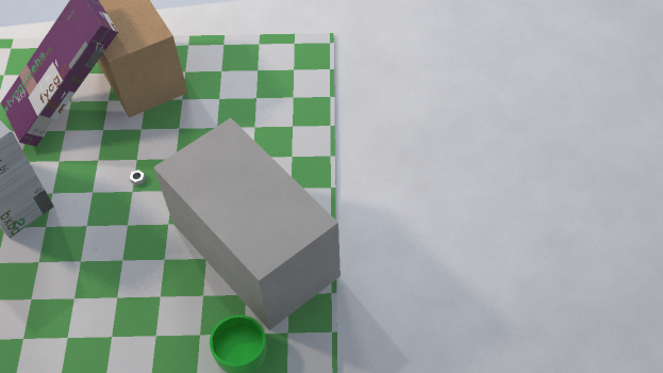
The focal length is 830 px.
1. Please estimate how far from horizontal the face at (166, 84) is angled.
90°
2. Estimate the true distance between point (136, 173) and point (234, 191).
12 cm
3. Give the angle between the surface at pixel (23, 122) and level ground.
41°
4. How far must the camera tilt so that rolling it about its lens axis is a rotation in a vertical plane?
55°
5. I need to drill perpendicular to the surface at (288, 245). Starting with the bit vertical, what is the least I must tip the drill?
0°
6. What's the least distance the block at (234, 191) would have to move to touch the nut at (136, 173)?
4 cm
